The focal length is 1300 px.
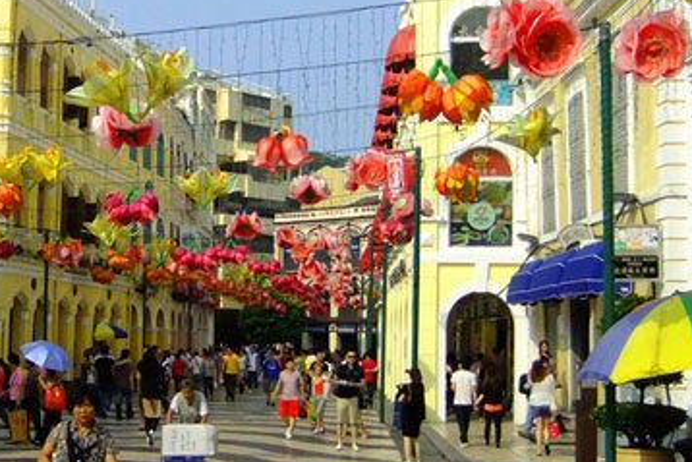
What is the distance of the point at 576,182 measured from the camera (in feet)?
78.9

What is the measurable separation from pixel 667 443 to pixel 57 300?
3165 cm

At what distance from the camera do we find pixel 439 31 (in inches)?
1346

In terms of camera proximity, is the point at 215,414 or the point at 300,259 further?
the point at 300,259

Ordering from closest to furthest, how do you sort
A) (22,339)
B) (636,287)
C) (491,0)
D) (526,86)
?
(636,287) < (526,86) < (491,0) < (22,339)

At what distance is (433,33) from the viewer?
3424cm

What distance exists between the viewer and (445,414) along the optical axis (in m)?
33.5

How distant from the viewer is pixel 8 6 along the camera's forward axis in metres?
37.9

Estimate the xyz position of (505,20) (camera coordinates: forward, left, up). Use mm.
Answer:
(13388, -1582, 2121)

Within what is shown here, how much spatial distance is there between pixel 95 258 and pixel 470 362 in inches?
631

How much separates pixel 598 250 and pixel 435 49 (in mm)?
14486

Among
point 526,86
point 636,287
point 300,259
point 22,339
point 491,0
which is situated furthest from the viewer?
point 300,259

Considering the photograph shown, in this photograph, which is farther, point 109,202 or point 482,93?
point 109,202

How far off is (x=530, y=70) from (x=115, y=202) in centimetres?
1801

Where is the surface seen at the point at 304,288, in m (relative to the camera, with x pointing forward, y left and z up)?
(58.88, 1.90, -2.61)

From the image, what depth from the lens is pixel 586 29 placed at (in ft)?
72.1

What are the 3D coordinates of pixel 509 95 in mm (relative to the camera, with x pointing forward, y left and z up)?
(33178, -4010, 3374)

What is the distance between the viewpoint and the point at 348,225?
68389 mm

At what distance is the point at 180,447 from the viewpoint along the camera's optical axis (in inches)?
608

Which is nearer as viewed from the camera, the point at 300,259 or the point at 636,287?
the point at 636,287

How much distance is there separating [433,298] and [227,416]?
631 centimetres

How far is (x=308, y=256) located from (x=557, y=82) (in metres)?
31.0

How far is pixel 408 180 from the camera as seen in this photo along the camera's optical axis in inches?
1240
